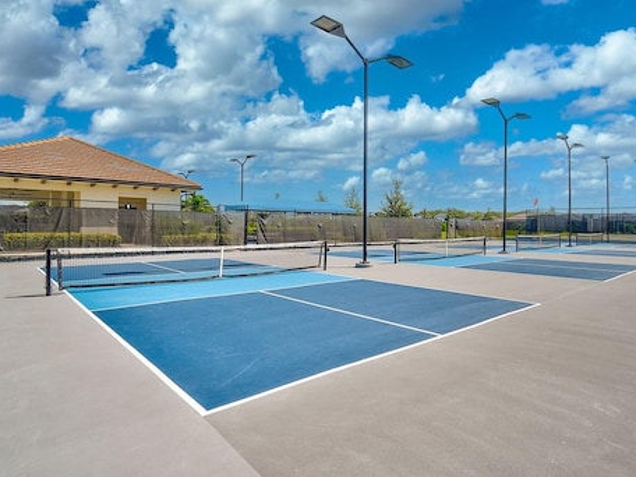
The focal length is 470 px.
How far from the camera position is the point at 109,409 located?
4.47m

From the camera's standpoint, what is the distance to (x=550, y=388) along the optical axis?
15.6 ft

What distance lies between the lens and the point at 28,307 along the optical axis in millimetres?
9666

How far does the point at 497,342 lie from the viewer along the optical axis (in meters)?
6.62

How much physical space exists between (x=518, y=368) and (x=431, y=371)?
3.40 feet

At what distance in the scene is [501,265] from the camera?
18046 millimetres

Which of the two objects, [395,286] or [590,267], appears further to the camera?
[590,267]

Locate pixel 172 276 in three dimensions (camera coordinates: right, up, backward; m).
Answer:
(-4.53, -1.18, -15.24)

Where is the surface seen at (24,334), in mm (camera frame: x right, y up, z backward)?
(-4365, -1415, -7488)

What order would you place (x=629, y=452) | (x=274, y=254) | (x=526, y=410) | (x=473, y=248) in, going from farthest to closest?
(x=473, y=248), (x=274, y=254), (x=526, y=410), (x=629, y=452)

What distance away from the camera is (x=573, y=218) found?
5467 cm

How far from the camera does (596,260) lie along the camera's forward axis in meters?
20.9

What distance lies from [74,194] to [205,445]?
29796mm

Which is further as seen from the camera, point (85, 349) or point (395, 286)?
point (395, 286)

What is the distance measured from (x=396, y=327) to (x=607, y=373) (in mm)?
3246

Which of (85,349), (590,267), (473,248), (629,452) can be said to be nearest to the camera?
(629,452)

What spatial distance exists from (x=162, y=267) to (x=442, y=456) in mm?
16439

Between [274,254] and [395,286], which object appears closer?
[395,286]

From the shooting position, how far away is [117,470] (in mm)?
3377

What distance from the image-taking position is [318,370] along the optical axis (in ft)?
18.2

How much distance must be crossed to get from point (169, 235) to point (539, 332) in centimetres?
2393

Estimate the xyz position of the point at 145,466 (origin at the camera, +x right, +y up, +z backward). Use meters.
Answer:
(-1.18, -1.57, -3.42)

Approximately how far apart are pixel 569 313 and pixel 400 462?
677cm
